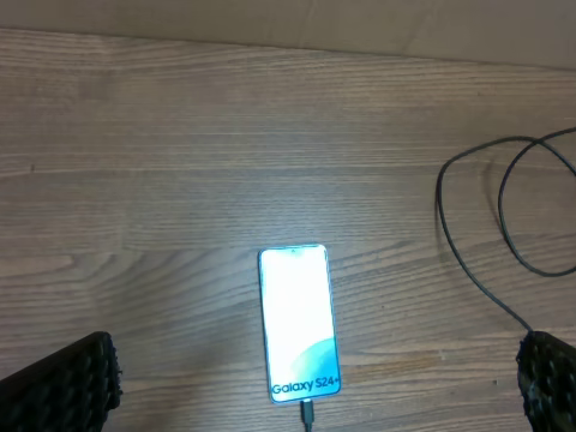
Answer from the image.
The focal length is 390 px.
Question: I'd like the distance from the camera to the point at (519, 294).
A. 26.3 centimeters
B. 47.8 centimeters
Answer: B

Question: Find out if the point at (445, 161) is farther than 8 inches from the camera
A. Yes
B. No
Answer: A

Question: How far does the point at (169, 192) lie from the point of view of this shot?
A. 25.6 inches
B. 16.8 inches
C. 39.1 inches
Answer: B

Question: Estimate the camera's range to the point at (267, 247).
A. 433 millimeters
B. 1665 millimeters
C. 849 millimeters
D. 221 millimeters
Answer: A

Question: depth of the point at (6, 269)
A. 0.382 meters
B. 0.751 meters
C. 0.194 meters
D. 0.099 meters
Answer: A

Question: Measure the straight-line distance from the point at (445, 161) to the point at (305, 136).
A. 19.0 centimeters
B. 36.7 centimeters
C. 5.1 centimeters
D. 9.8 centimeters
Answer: A

